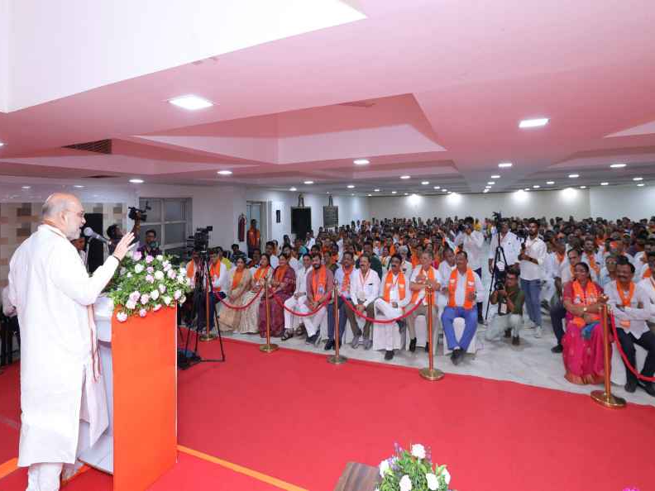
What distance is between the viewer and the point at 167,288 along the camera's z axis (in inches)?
121

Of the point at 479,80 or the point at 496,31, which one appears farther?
the point at 479,80

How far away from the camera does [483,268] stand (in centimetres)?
1218

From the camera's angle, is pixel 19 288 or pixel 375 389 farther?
pixel 375 389

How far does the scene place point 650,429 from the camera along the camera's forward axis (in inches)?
142

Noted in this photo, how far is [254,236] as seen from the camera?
1371cm

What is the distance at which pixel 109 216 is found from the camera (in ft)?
33.1

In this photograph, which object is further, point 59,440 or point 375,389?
point 375,389

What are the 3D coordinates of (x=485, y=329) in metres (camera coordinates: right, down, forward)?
(3.01, 1.60, 6.88)

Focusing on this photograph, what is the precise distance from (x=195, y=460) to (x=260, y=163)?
501cm

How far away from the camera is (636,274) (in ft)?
22.3

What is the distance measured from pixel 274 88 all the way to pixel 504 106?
2.33 m

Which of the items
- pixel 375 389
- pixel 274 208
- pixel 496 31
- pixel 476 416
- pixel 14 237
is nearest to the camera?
pixel 496 31

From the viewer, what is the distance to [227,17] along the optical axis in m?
2.16

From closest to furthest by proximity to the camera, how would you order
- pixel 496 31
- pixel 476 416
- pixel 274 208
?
pixel 496 31, pixel 476 416, pixel 274 208

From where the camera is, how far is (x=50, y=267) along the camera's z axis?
8.32ft

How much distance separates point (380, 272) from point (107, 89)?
6099 mm

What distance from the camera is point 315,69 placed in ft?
8.24

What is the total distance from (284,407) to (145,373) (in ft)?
6.19

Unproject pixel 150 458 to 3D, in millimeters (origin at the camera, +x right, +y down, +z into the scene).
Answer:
(-1422, 1720, 2986)

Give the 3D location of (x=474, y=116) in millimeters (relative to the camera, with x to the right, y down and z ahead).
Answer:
(1635, -1429, 4010)

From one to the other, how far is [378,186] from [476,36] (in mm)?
14146

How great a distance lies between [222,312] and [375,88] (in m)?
5.88
